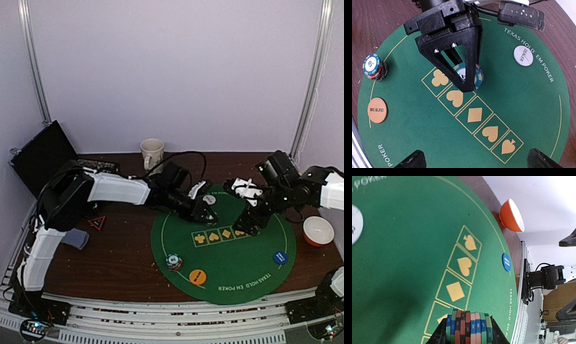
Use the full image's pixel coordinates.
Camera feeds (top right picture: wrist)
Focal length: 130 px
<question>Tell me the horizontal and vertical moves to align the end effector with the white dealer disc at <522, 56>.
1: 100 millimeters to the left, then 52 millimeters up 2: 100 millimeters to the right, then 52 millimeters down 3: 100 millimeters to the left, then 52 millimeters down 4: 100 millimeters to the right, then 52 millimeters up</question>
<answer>4</answer>
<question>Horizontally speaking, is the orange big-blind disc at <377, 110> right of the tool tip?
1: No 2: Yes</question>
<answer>1</answer>
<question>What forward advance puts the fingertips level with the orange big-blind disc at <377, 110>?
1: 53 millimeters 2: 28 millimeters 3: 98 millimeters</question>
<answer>3</answer>
